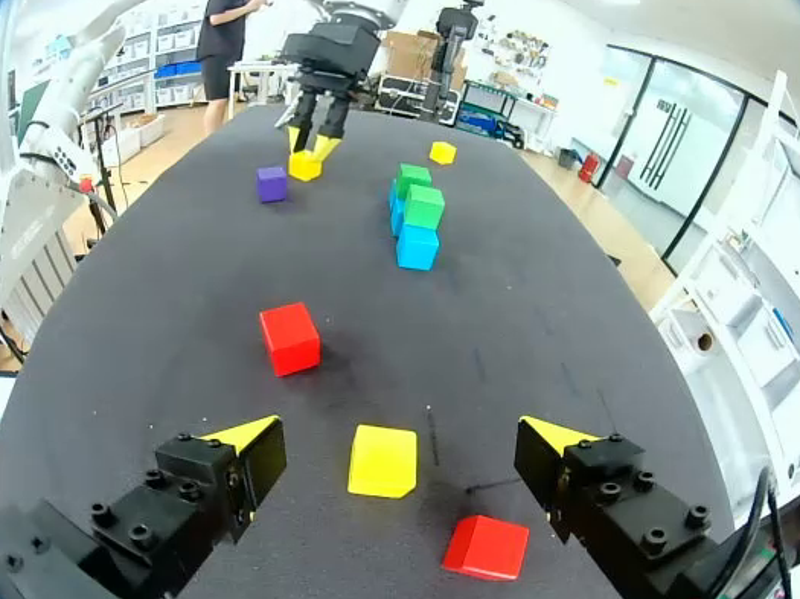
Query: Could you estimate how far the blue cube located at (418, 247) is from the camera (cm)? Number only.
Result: 27.7
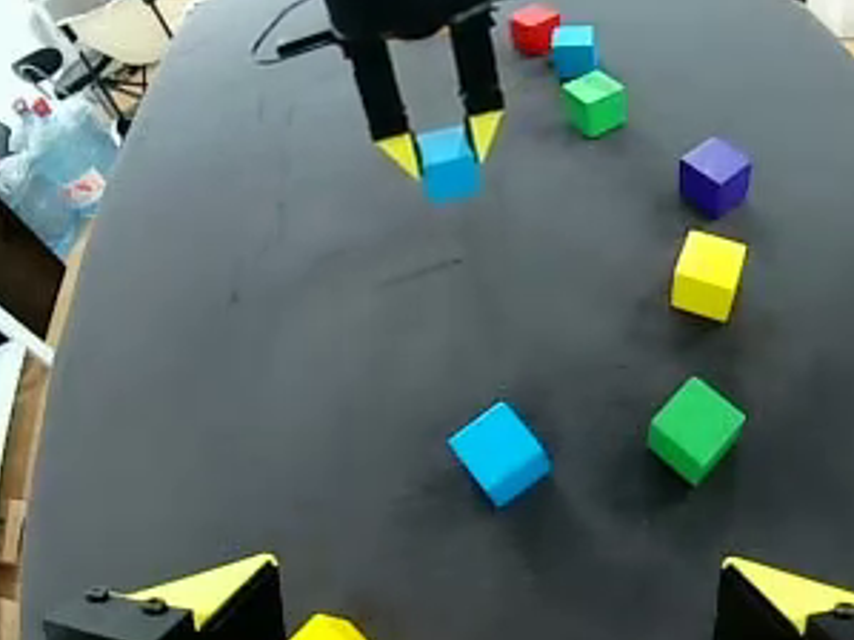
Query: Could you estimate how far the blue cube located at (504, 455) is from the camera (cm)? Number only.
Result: 25.4
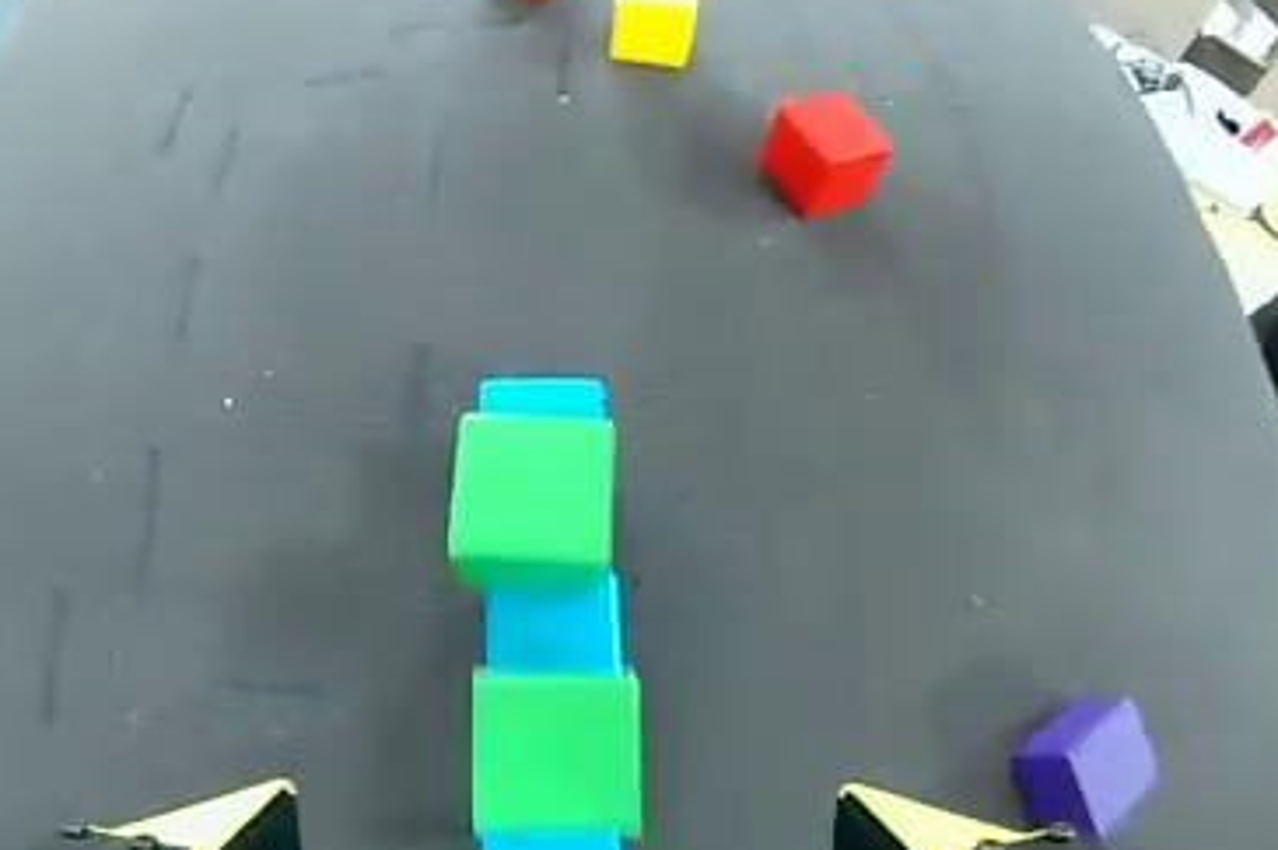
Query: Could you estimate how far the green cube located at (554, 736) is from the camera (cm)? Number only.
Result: 12.9
